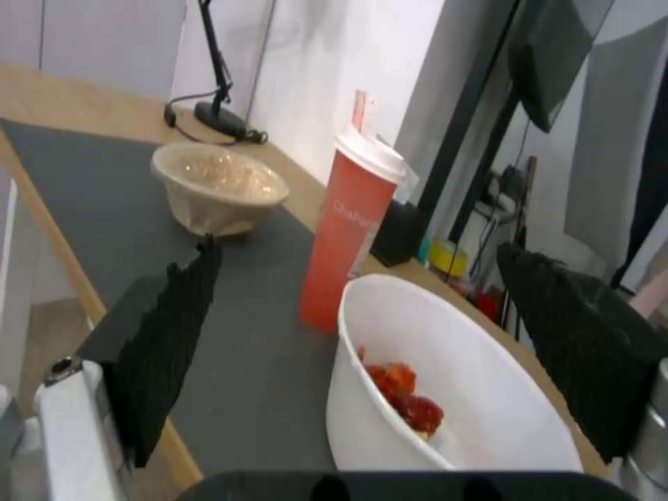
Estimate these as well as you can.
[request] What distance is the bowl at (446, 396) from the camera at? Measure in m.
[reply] approx. 0.399 m
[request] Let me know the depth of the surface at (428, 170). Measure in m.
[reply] approx. 1.047 m
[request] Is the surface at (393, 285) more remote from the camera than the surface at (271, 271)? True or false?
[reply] false
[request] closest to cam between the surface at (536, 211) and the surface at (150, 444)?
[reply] the surface at (150, 444)
